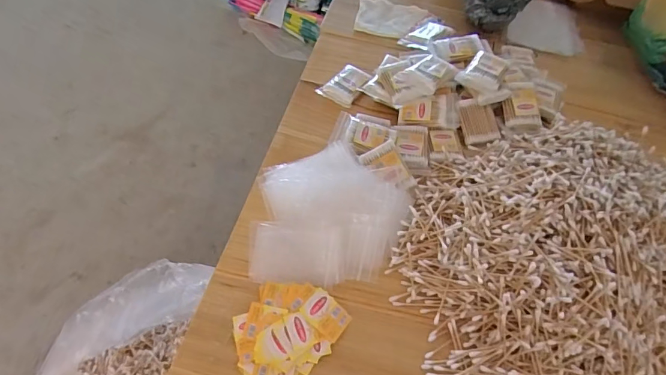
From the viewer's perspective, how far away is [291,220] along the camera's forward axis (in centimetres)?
51.1

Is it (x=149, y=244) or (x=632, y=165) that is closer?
(x=632, y=165)

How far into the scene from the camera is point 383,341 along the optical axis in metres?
0.463

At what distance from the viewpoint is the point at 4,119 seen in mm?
1296

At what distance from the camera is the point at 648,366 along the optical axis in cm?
43.8

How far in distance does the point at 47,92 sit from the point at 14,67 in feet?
0.616

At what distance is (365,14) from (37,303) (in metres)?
0.944

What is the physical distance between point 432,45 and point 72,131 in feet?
3.512

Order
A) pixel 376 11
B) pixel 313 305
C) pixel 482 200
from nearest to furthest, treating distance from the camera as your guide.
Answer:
1. pixel 313 305
2. pixel 482 200
3. pixel 376 11

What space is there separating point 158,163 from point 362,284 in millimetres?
901

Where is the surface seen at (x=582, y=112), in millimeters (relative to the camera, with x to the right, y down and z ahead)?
(406, -122, 685)

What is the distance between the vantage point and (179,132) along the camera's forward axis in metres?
1.271

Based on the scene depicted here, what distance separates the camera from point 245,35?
153.0cm

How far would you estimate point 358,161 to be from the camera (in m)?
0.557

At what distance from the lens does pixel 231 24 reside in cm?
155.7

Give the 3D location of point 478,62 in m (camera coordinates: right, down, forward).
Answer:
(0.221, -0.190, 0.640)

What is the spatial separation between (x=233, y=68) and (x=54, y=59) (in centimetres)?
58.9

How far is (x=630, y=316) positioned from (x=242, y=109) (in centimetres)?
111.6

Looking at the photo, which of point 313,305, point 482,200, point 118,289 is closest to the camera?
point 313,305

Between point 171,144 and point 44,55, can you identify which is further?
point 44,55

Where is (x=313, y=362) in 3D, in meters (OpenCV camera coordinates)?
(-0.020, 0.182, 0.439)

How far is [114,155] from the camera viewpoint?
119.6 cm

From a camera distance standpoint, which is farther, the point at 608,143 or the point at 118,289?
the point at 118,289
